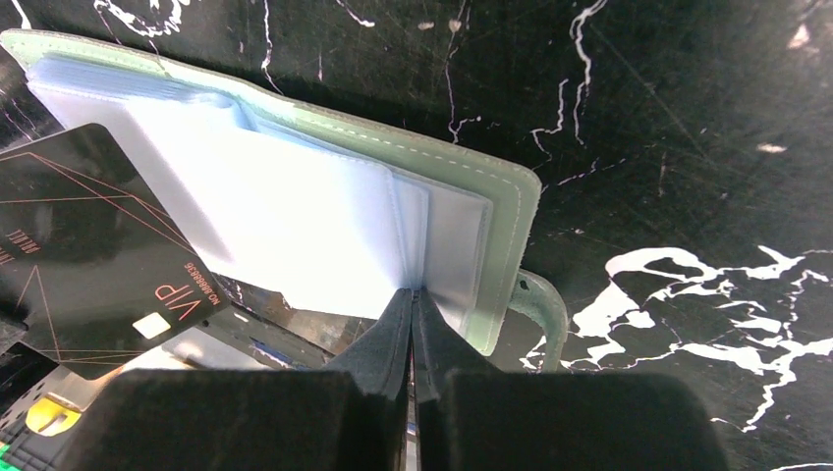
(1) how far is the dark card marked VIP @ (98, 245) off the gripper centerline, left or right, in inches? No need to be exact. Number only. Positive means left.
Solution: +4
